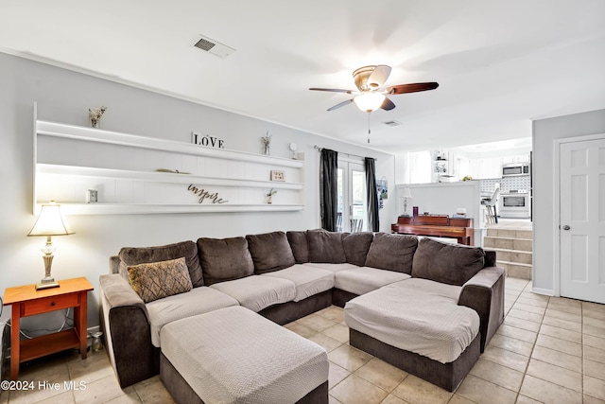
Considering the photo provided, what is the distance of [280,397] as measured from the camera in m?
1.48

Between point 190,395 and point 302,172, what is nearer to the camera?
point 190,395

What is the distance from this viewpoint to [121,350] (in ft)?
6.68

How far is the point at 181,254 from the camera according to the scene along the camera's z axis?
2.96 meters

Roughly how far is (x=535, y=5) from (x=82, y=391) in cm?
393

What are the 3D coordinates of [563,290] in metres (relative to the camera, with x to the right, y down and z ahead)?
(3.56, 1.21, 3.90)

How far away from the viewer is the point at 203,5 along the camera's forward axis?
1796 millimetres

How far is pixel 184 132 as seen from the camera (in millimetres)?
3428

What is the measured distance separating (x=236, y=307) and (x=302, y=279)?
1.02 m

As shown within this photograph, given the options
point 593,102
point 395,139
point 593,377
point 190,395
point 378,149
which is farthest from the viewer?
point 378,149

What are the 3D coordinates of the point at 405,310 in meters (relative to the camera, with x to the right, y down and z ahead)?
(0.83, 0.88, 2.32)

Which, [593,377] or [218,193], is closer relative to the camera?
[593,377]

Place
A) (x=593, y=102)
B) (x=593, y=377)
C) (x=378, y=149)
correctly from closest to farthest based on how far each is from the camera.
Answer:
(x=593, y=377)
(x=593, y=102)
(x=378, y=149)

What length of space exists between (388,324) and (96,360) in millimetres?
2451

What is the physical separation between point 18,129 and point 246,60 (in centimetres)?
203

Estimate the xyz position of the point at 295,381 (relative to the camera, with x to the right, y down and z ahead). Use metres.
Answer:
(-0.04, 0.98, 1.56)

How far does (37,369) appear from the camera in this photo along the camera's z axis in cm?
227

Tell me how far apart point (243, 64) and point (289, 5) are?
90 cm

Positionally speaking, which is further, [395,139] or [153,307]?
[395,139]

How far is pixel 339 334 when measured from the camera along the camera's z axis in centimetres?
285

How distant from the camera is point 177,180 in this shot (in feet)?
10.7

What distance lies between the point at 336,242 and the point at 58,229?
314cm

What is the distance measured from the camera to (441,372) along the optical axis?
202 centimetres
